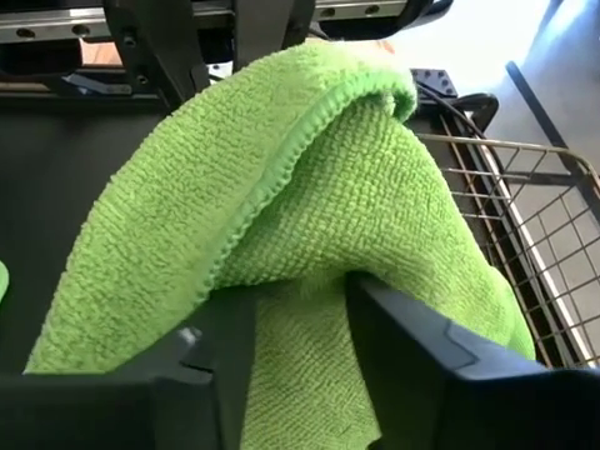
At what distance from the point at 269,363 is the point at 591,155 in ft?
7.550

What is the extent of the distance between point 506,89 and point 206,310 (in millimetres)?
2509

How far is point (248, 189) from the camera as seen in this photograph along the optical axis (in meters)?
0.084

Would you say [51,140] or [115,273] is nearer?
[115,273]

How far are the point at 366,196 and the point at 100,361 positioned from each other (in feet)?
0.234

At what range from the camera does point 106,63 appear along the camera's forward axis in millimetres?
515

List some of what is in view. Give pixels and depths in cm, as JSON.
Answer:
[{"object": "basket rims", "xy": [513, 214], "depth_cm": 47.6}]

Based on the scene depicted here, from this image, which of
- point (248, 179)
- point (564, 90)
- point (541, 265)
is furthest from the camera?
point (564, 90)

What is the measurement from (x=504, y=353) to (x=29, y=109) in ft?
2.005

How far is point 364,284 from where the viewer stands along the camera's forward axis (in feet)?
0.312

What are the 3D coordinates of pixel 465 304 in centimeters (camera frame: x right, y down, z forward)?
(4.5, 2.2, 11.4)

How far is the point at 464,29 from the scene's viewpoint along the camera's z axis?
2.559 metres

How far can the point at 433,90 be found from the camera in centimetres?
59.6

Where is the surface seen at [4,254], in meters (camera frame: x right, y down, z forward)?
(-0.296, 0.029, 0.385)

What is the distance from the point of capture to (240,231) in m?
0.084

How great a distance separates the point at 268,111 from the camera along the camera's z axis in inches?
3.40

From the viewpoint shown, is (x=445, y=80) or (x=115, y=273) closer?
(x=115, y=273)

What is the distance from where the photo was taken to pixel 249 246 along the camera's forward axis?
0.089 meters
